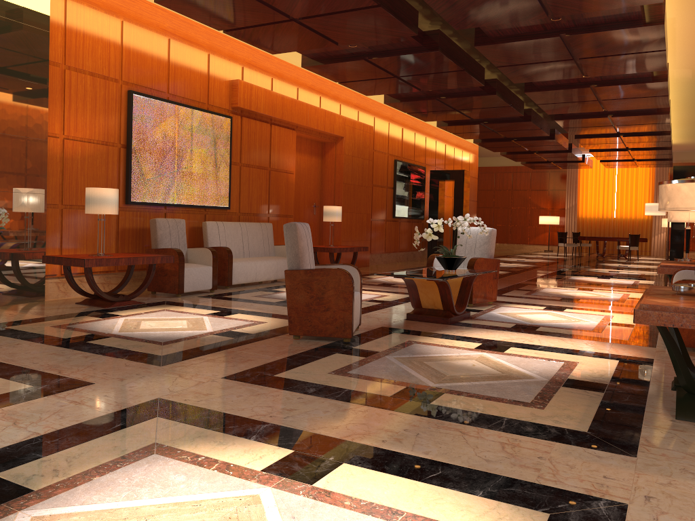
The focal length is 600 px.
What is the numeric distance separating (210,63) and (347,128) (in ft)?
13.2

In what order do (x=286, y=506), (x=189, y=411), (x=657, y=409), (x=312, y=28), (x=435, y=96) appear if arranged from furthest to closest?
(x=435, y=96) > (x=312, y=28) > (x=657, y=409) > (x=189, y=411) > (x=286, y=506)

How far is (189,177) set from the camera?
8611 mm

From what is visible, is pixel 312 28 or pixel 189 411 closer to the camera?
pixel 189 411

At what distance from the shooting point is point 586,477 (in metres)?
2.36

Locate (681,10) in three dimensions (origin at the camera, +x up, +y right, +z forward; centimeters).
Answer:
(326, 482, 868)

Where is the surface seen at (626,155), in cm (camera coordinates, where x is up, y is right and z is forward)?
(247, 854, 1839)

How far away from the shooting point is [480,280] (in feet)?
24.0

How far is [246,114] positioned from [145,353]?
20.4ft

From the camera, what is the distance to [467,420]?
3.01 metres

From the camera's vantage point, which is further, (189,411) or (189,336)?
(189,336)

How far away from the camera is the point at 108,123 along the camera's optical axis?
24.4ft

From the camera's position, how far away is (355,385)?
3592 millimetres

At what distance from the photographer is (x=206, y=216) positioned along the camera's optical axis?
9.04 meters

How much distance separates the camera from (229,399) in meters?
3.23

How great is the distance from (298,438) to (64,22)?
616 cm

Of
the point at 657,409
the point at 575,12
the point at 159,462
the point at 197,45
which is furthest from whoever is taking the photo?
the point at 197,45

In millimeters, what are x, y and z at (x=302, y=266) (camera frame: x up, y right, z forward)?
(-254, -375, 5000)

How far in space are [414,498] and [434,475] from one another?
0.22 metres

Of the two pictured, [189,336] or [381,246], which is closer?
[189,336]

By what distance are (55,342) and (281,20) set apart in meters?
4.30

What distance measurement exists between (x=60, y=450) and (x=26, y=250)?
15.3 feet

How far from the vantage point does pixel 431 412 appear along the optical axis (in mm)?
3125
